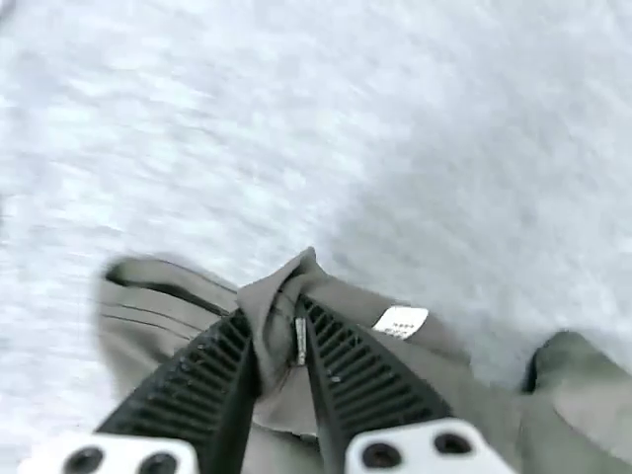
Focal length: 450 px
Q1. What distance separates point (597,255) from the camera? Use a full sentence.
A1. Point (597,255) appears at a camera distance of 0.252 m.

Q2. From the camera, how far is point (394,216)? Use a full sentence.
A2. Point (394,216) sits 0.240 m from the camera.

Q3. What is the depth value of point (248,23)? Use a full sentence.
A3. Seen from the camera, point (248,23) lies at a depth of 0.221 m.

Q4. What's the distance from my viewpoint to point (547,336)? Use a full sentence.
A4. In camera coordinates, point (547,336) has a depth of 0.257 m.

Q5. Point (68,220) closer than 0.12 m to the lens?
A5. No

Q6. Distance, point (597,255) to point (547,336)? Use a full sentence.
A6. The direct distance between point (597,255) and point (547,336) works out to 0.053 m.

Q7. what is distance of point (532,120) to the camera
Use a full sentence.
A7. The estimated depth of point (532,120) from the camera is 0.238 m.

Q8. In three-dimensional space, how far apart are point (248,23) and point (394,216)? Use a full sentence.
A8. The straight-line distance between point (248,23) and point (394,216) is 0.122 m.

